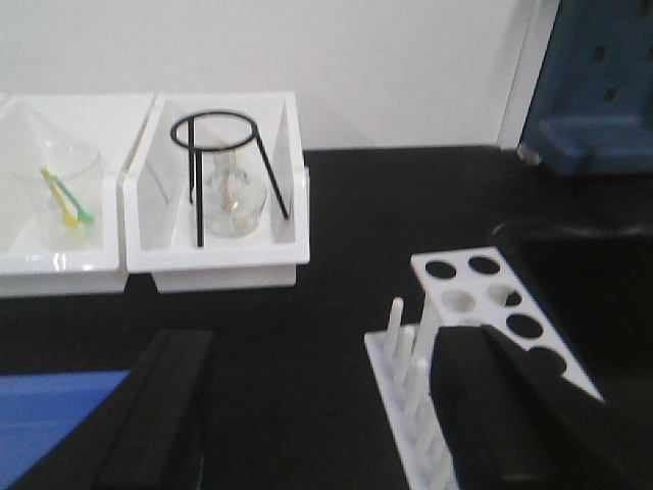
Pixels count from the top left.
**If you measured from the camera, how much farther would the point at (213, 86) be than the point at (187, 324), in millimeters?**
188

**Which has the larger distance to the camera, the point at (505, 370) or the point at (80, 308)?**
point at (80, 308)

**Tell me which of the point at (453, 300) and the point at (4, 316) sits nearer to the lens.**
point at (453, 300)

**Please estimate how far the point at (187, 324) lies from the point at (80, 308). Answer in millimeters.**
102

